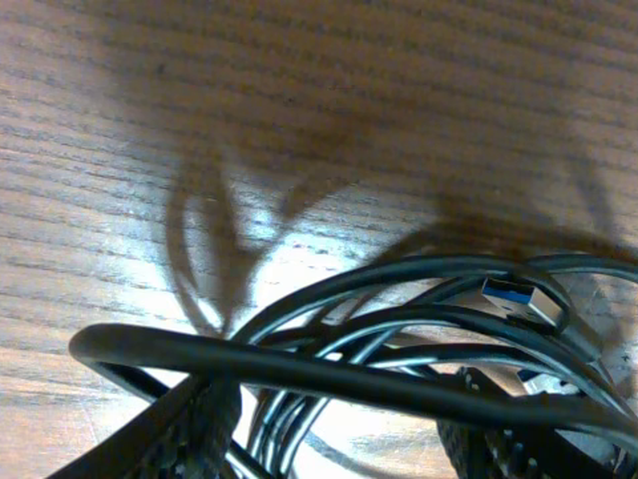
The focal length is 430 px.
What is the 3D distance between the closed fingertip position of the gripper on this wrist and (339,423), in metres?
0.036

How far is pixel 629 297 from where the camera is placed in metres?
0.107

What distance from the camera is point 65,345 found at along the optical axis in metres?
0.111

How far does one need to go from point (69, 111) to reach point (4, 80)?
0.039 feet

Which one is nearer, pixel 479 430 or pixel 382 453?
pixel 479 430

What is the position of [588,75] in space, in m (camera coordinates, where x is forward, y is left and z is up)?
(0.083, -0.054, 0.033)

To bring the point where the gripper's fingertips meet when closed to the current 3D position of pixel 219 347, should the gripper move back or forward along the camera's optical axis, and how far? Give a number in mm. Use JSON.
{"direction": "back", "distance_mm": 26}

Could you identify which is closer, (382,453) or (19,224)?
(19,224)

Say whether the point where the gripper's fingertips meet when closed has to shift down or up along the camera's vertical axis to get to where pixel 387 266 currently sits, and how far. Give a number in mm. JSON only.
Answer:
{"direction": "up", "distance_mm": 28}

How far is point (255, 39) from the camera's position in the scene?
8.0cm

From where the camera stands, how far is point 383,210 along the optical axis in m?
0.095

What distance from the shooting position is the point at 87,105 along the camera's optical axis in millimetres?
85

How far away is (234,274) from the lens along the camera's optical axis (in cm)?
10.2

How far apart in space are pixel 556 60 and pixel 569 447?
6.9 centimetres

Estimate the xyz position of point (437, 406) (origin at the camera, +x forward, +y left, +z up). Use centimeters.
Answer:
(6.9, -1.9, -2.7)

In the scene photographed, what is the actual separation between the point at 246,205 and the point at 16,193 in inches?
1.89

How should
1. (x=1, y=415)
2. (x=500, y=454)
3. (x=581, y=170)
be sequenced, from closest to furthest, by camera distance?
(x=500, y=454) → (x=581, y=170) → (x=1, y=415)

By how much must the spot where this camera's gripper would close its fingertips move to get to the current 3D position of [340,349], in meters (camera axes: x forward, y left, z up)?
(0.009, -0.002, 0.007)

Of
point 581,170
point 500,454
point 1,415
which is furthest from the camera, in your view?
point 1,415

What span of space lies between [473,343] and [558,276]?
2.7 centimetres

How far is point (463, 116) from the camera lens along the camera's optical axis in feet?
0.283

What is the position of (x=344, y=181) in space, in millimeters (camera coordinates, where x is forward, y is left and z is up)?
(92, -6, 12)

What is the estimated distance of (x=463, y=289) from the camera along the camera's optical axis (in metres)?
0.101

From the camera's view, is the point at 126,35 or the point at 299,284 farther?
the point at 299,284

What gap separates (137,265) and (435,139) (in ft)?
0.236

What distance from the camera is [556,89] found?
8.4 cm

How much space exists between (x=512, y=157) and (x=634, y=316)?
6.0 cm
